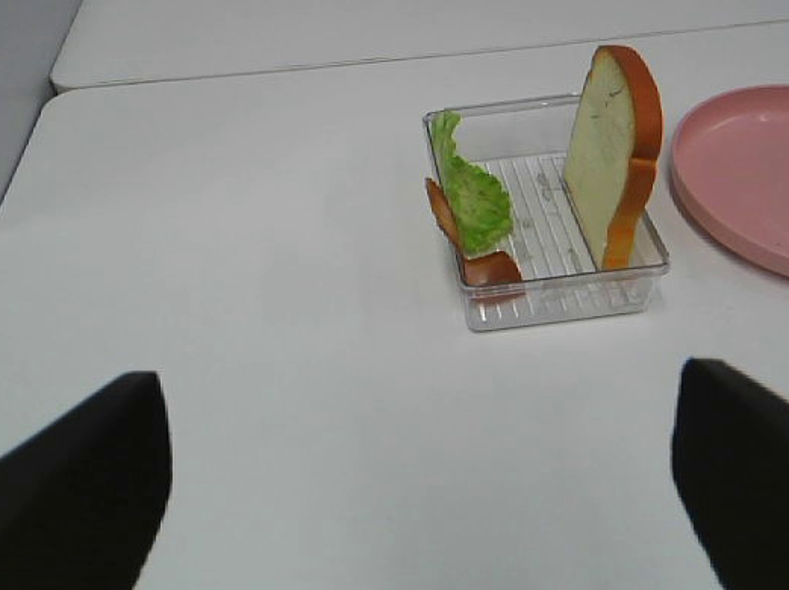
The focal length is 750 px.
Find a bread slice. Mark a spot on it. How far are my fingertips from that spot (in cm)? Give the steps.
Where the fingertips would meet: pixel (416, 417), depth ≈ 12.1 cm
Bread slice: pixel (617, 136), depth ≈ 47.5 cm
Ahead = object depth - fingertip depth = 47.5 - 12.1 = 35.4 cm
Right of the fingertips ≈ 12.7 cm
Down from the fingertips ≈ -8.5 cm
Total distance = sqrt(ahead^2 + right^2 + down^2) = sqrt(35.4^2 + 12.7^2 + (-8.5)^2) = 38.6 cm
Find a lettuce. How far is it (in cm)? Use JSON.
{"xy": [474, 192], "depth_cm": 57.3}
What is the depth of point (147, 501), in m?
0.11
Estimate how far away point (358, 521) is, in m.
0.41
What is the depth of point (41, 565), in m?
0.08
